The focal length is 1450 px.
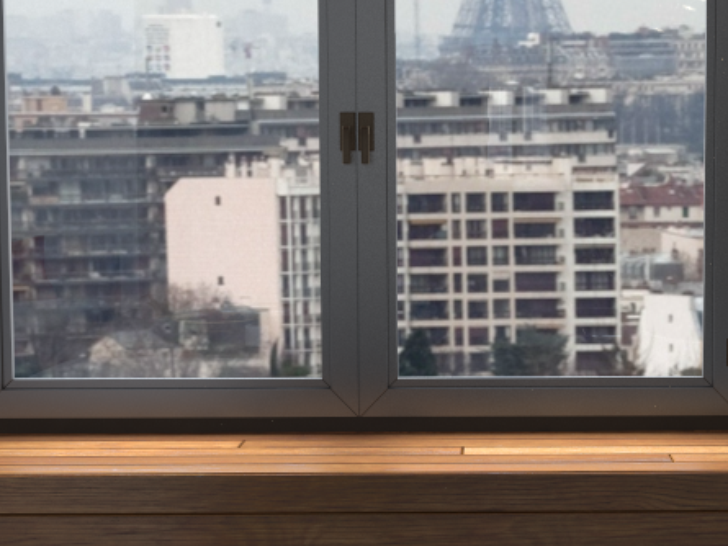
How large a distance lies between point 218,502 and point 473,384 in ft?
2.44

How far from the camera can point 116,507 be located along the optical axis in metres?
3.27

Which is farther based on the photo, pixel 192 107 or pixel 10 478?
pixel 192 107

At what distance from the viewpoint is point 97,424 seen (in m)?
3.73

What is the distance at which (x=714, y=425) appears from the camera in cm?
359

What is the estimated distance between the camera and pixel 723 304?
3558 mm

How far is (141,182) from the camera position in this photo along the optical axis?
368 cm

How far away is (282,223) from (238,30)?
1.60ft

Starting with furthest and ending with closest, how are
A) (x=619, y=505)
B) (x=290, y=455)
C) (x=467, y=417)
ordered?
(x=467, y=417) → (x=290, y=455) → (x=619, y=505)

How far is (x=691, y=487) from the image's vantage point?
3.15 meters

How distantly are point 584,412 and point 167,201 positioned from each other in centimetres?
117

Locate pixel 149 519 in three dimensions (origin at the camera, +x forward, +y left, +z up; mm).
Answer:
(3265, 465, -540)

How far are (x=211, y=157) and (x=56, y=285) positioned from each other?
503 mm

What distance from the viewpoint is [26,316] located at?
12.3 feet

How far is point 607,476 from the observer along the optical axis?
3.17 metres

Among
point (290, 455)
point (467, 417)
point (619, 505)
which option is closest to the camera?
point (619, 505)

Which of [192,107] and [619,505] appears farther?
[192,107]

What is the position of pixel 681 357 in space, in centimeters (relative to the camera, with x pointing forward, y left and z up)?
(360, -80, -21)

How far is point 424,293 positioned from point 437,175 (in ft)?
0.97

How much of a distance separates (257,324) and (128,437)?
1.37 feet

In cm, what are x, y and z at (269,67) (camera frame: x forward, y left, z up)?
(363, 23, 51)

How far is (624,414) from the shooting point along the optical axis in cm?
360

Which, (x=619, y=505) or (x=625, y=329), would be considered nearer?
(x=619, y=505)
